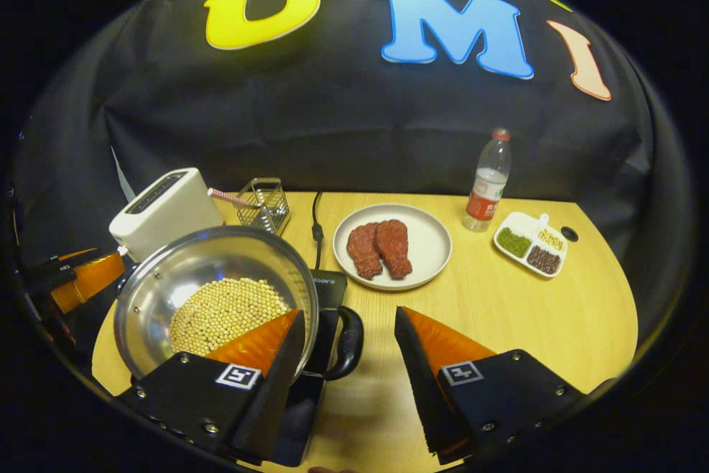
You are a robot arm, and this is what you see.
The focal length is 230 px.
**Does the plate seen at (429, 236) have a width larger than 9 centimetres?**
Yes.

